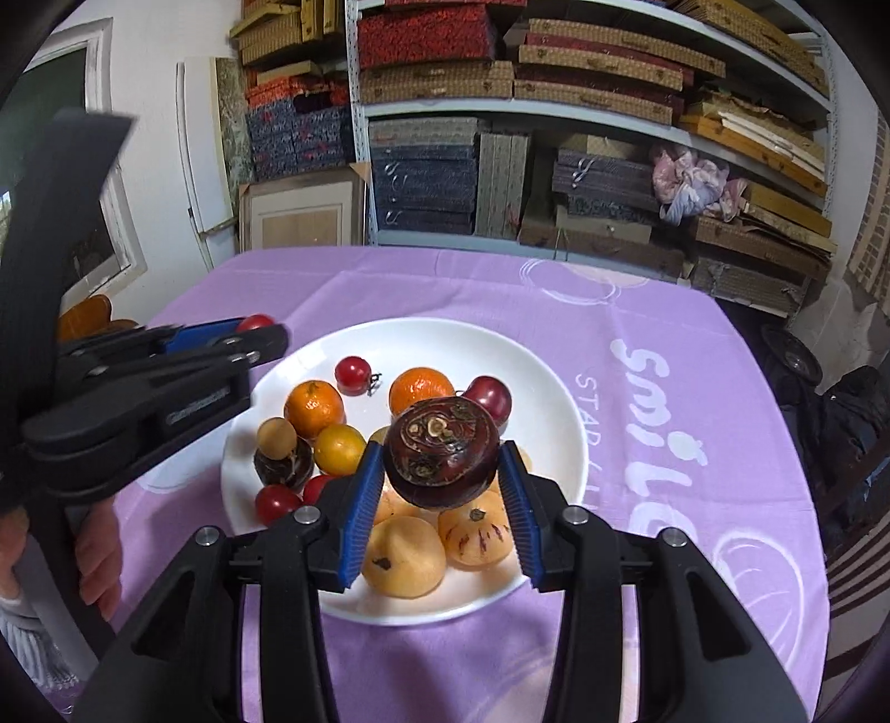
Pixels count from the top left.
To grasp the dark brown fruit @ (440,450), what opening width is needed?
3.9 centimeters.
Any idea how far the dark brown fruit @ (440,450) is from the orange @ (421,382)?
12.6 centimeters.
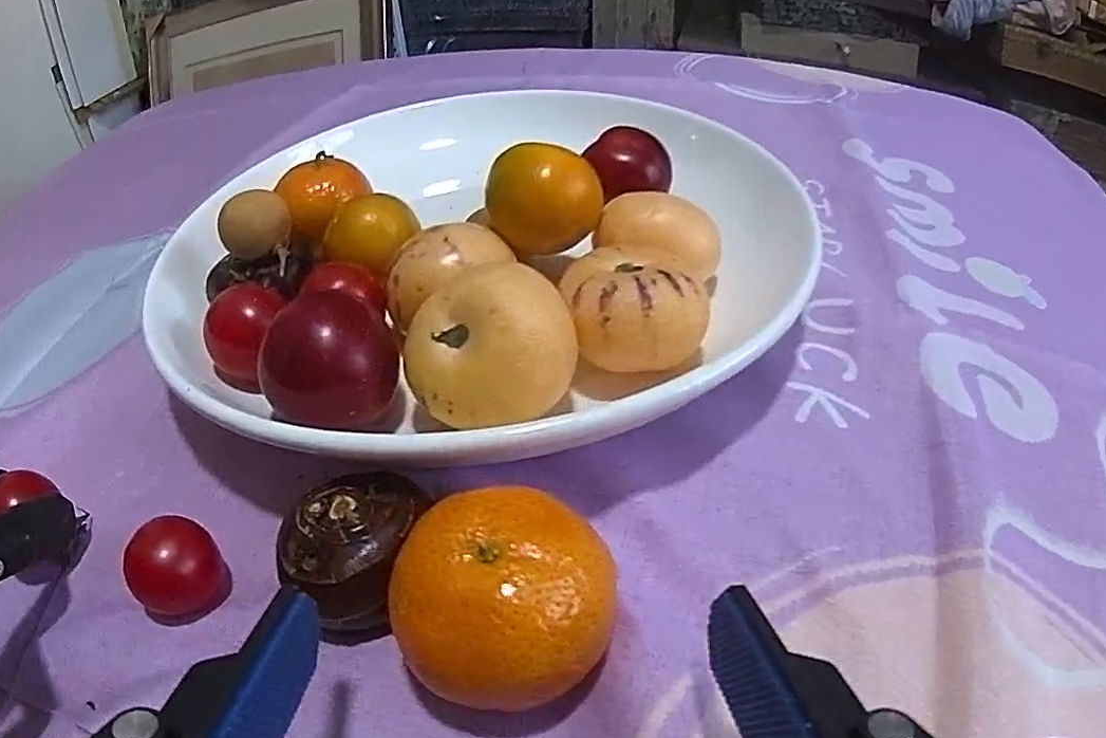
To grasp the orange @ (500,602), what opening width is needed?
4.5 centimeters.
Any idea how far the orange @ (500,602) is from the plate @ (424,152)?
26.7 centimeters.
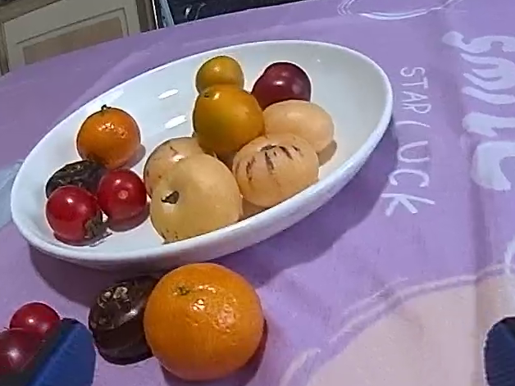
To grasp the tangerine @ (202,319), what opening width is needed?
4.6 centimeters.
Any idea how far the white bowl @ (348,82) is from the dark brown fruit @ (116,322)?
22.1 centimeters.
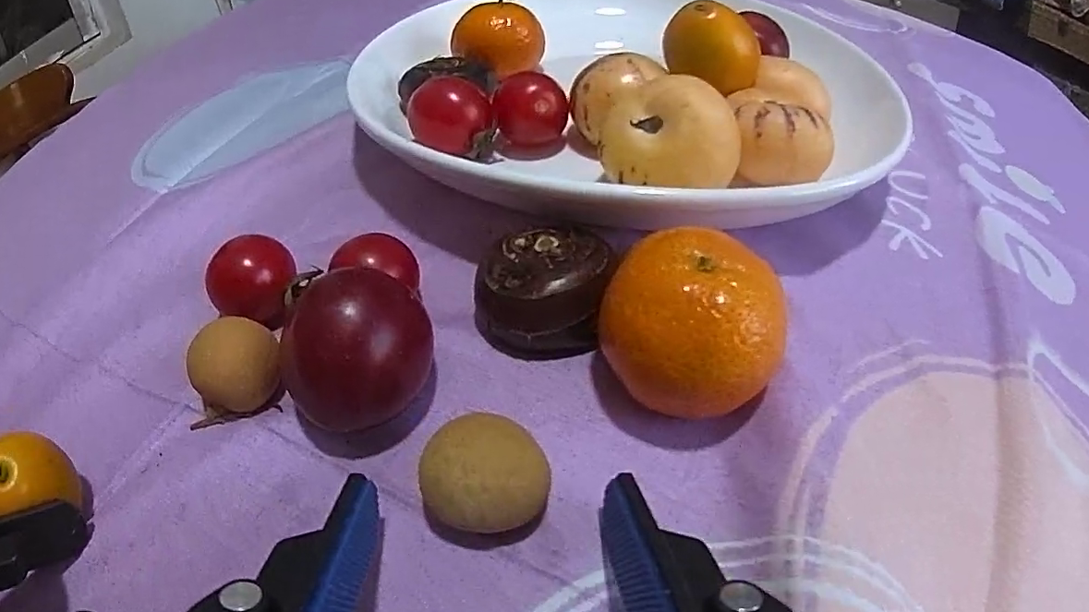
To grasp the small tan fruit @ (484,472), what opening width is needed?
2.8 centimeters.
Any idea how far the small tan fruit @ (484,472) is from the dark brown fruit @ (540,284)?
5.5 centimeters.
